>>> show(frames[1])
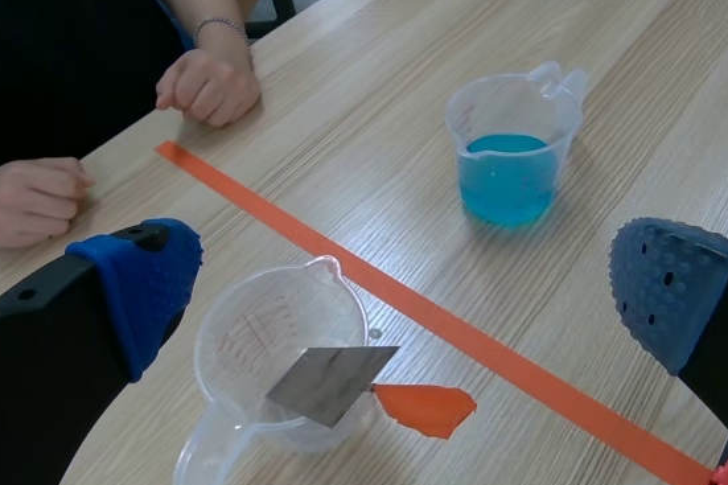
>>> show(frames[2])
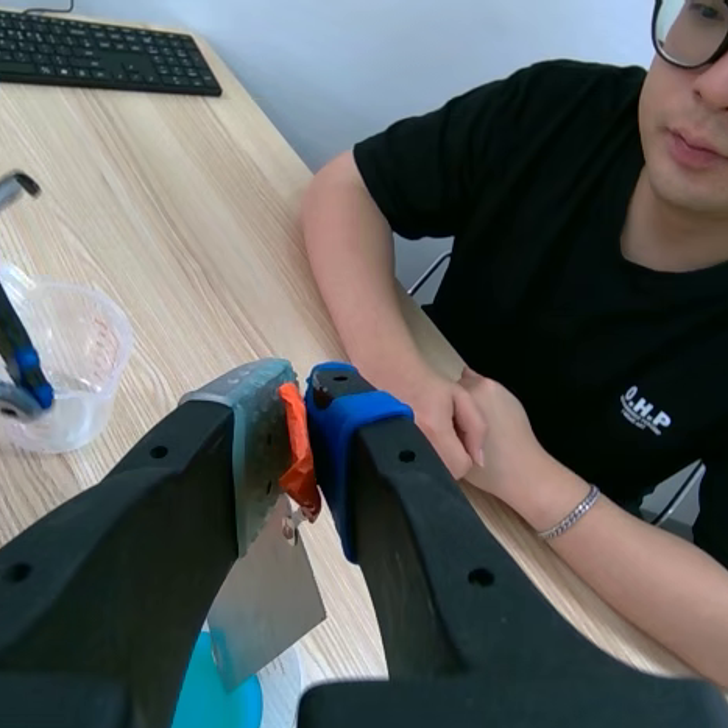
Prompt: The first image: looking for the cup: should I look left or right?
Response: Right

